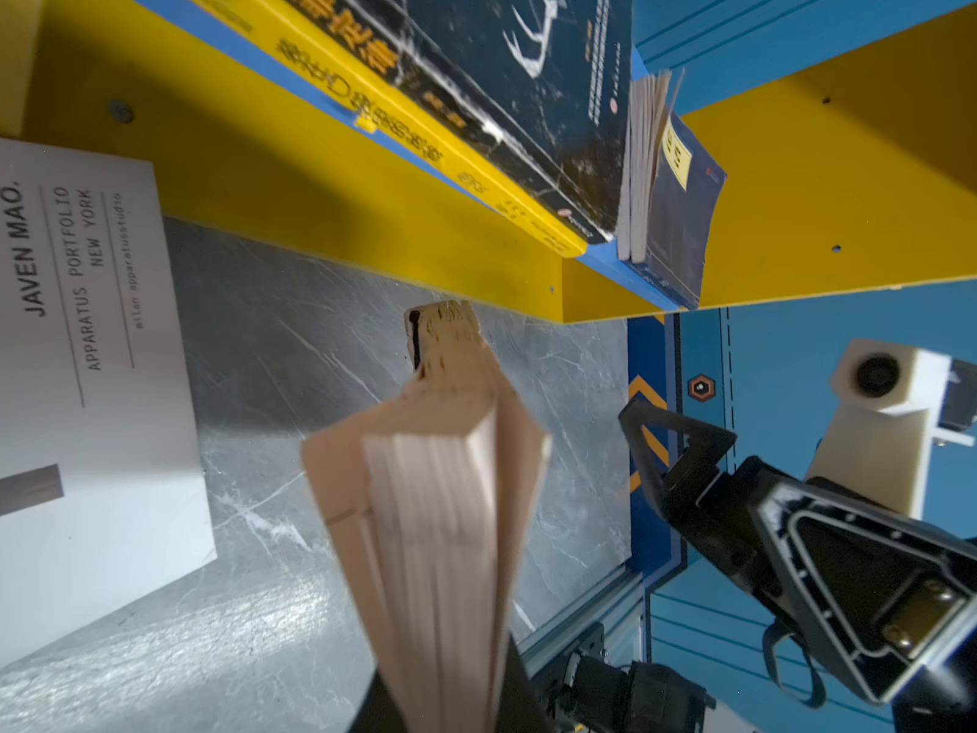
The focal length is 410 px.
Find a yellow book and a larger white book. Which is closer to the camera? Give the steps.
Yellow book: pixel (295, 52), depth ≈ 10.4 cm
Larger white book: pixel (43, 499), depth ≈ 15.3 cm
Depths: 10.4 < 15.3
Closer to the camera: yellow book
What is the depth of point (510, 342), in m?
0.455
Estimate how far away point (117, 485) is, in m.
0.170
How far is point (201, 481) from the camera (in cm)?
19.4
